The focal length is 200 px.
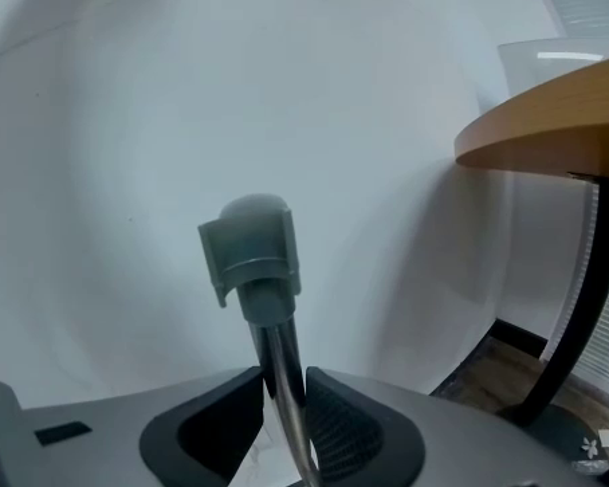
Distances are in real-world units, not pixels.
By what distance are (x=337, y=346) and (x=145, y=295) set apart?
0.850 ft

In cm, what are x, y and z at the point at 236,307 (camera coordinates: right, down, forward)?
(-7.3, 6.8, 20.2)

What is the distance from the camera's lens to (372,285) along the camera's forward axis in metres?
0.285

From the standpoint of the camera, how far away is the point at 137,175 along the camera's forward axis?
148 mm

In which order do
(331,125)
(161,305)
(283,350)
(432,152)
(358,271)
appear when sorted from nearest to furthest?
1. (283,350)
2. (161,305)
3. (331,125)
4. (358,271)
5. (432,152)

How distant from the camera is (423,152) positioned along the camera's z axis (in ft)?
0.972

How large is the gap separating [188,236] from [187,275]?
0.038m

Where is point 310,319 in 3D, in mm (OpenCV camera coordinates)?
(9, 97, 246)

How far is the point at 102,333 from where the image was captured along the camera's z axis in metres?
0.138

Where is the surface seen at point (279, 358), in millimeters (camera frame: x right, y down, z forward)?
(-11, 55, 87)

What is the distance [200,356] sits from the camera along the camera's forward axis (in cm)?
18.8

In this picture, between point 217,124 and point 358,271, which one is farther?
point 358,271

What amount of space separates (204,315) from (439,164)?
0.424m

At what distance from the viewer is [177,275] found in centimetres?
17.3

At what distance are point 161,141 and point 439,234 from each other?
0.429 meters

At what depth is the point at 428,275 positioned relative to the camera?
349 mm

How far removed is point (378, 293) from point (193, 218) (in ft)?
0.875

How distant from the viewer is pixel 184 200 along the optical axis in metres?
0.170

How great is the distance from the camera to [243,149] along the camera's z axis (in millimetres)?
187

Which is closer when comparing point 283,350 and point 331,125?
point 283,350

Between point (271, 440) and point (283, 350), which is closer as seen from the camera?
point (283, 350)

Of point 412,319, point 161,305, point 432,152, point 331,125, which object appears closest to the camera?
point 161,305

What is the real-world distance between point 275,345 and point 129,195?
18.2 centimetres
